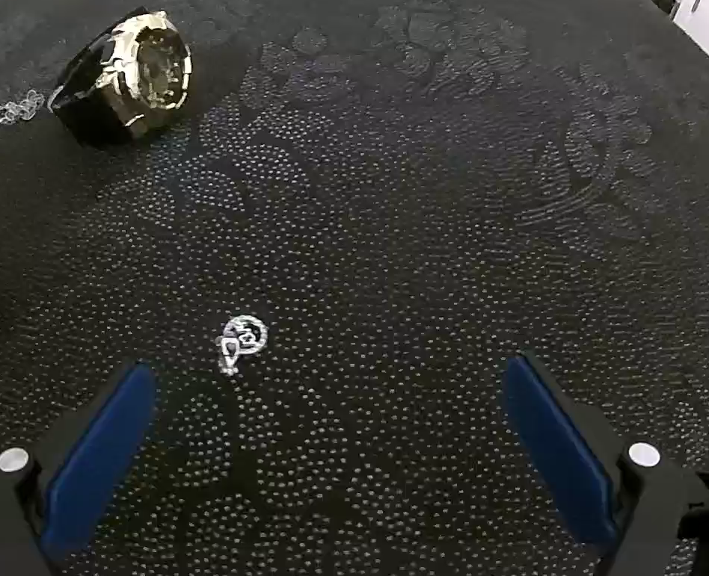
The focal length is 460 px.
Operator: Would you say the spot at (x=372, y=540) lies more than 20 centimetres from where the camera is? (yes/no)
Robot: no
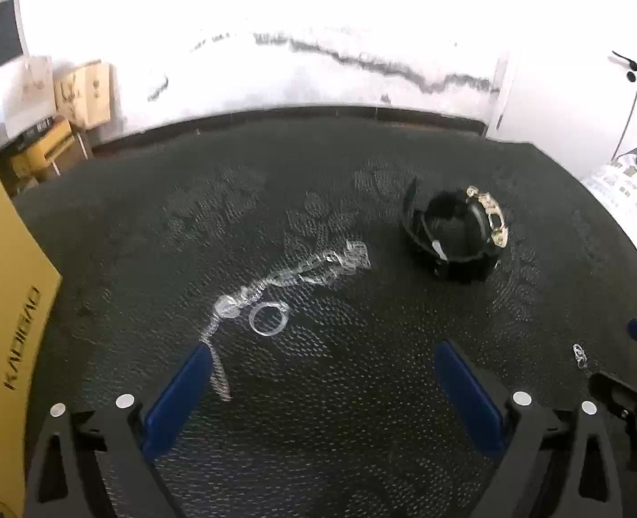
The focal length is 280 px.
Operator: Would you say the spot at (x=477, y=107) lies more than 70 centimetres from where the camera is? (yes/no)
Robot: yes
